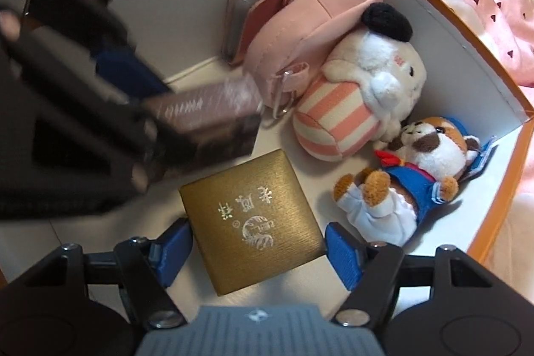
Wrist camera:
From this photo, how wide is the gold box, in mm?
52
